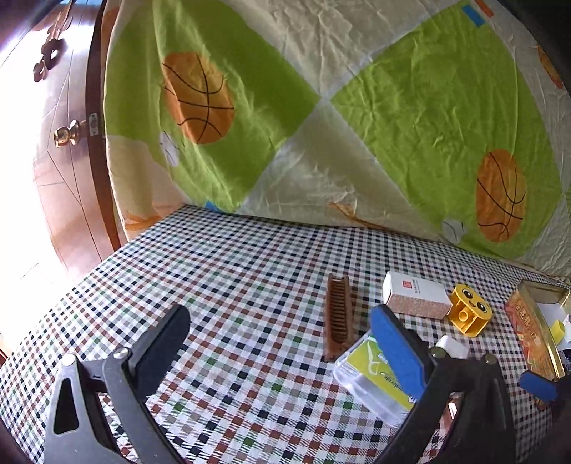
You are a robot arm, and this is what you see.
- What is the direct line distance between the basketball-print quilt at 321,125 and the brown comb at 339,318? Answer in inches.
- Just about 9.9 in.
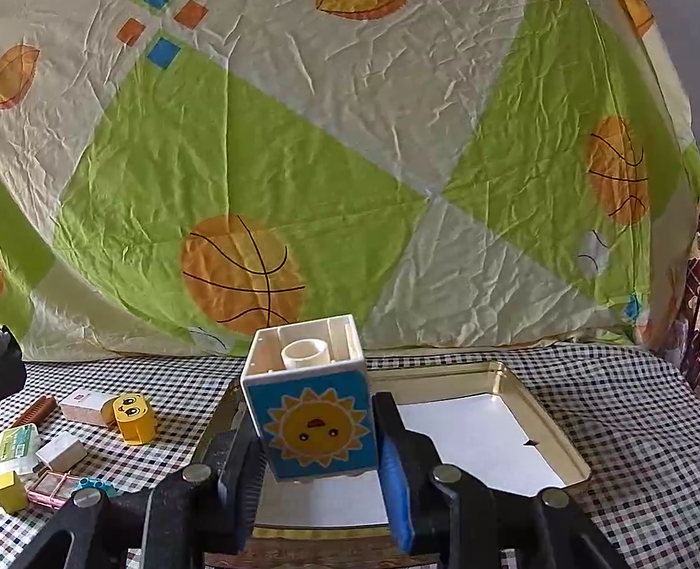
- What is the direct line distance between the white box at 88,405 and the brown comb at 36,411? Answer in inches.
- Just about 4.0 in.
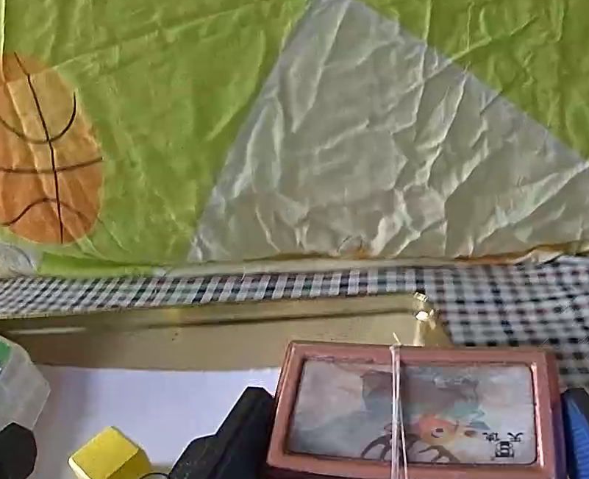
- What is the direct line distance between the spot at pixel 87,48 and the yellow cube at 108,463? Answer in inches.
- Just about 10.4 in.
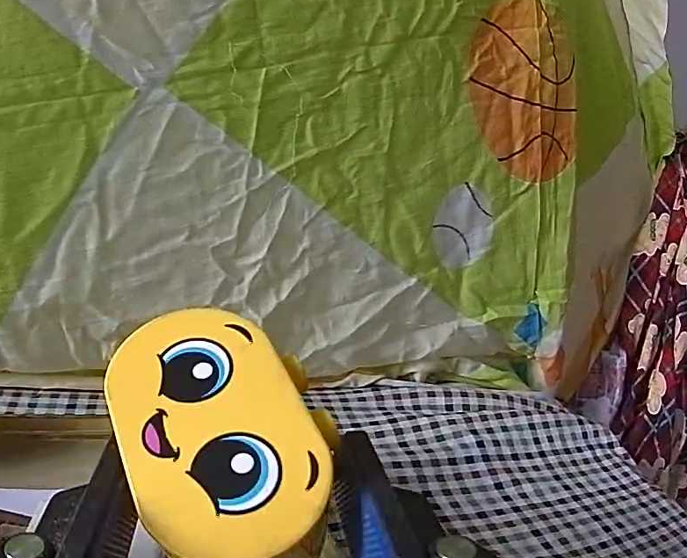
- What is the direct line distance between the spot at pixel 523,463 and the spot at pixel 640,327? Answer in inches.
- Just about 12.4 in.
